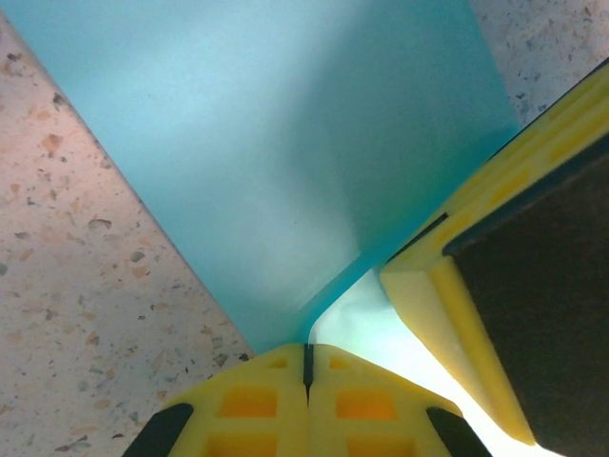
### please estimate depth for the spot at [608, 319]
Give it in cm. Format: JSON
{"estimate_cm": 4.5}

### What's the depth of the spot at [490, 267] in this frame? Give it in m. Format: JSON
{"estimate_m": 0.050}

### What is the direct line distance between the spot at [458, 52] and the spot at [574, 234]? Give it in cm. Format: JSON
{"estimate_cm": 7.5}

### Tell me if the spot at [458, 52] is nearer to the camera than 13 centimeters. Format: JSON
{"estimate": true}

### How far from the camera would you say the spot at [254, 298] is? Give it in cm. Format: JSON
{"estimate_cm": 9.1}

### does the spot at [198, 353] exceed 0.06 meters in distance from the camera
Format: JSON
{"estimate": true}

